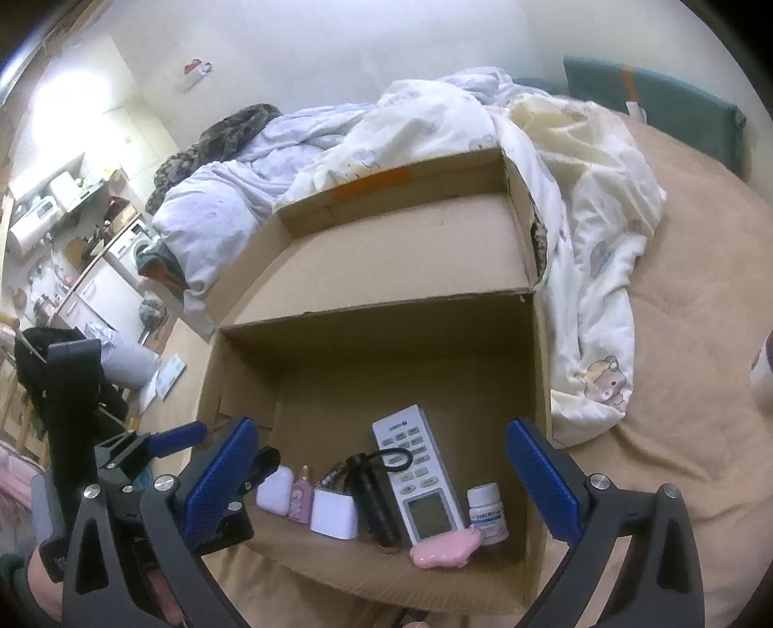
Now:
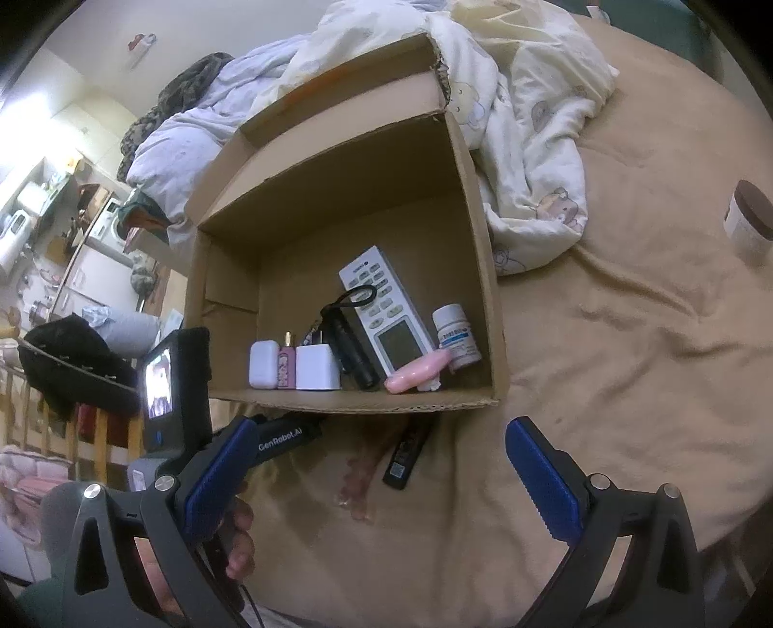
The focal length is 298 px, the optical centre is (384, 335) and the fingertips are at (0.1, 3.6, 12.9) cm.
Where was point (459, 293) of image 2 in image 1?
[496, 470]
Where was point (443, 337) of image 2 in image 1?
[475, 516]
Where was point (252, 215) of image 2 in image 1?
[283, 336]
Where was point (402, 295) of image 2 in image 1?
[438, 465]
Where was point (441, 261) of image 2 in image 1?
[483, 432]
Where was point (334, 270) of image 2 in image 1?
[366, 416]
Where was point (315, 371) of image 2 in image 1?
[333, 518]
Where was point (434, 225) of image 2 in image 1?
[480, 389]
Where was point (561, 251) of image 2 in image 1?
[602, 431]
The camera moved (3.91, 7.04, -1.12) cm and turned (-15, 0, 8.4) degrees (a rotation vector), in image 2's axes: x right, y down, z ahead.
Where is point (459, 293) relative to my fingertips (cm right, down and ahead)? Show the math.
Same point in image 1: (496, 470)
Lens distortion: too large to triangulate
Depth ≈ 23.9 cm
Right of the camera ≈ 6.2 cm
Down from the camera ≈ -3.4 cm
Offset = (right, down, depth) - fingertips = (6.2, -3.4, 23.9) - (0.1, 3.6, 12.9) = (6.1, -7.0, 11.0) cm
If I closed now, would that point be between the fingertips? no
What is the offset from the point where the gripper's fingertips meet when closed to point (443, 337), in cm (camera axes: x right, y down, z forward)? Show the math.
Same point in image 1: (475, 516)
Lens distortion: too large to triangulate
Depth ≈ 22.4 cm
Right of the camera = (x - centre x) · depth / focal length = (443 - 384) · 22.4 / 298 = 4.4 cm
Down from the camera = (y - centre y) · depth / focal length = (337 - 335) · 22.4 / 298 = 0.2 cm
Offset = (right, down, depth) - fingertips = (4.4, 0.2, 22.4) - (0.1, 3.6, 12.9) = (4.3, -3.4, 9.5) cm
If I closed now, would that point be between the fingertips? no
